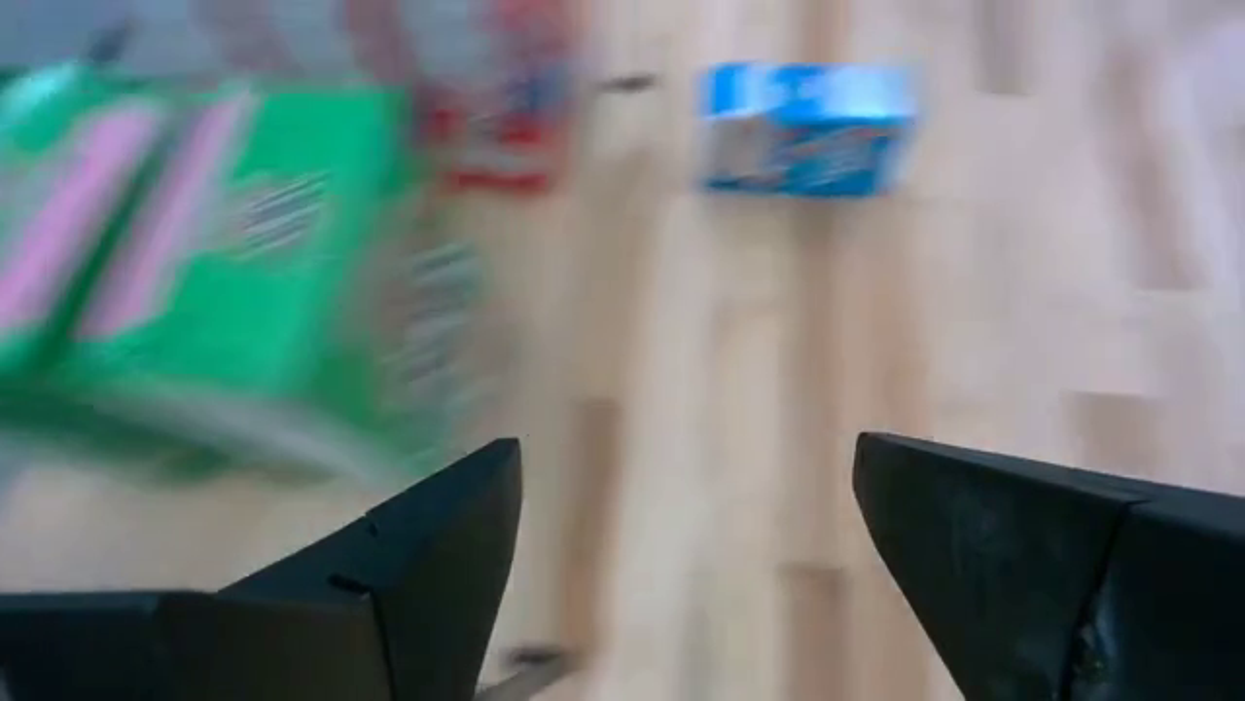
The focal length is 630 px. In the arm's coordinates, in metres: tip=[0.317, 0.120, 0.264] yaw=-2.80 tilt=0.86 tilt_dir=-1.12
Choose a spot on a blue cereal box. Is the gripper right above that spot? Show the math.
Blue cereal box: pixel (806, 123)
Going straight down, the gripper lands at: (710, 628)
Error right in the picture ≈ 0.075 m
Error up in the picture ≈ 0.268 m
Picture right, in the arm's axes = (cos(yaw), sin(yaw)) = (cos(-2.80), sin(-2.80)) = (-0.942, -0.335)
Picture up, in the arm's axes = (-sin(yaw), cos(yaw)) = (0.335, -0.942)
Move = error right × picture right + error up × picture up = 0.075 × (-0.942, -0.335) + 0.268 × (0.335, -0.942) = (0.019, -0.278) m
Target = tip + move = (0.317, 0.120) + (0.019, -0.278) = (0.336, -0.158) m
Distance to move = √(0.019² + (-0.278)²) = 0.279 m
Lined up (within 0.02 m)? 0.279 ≥ 0.02, so no
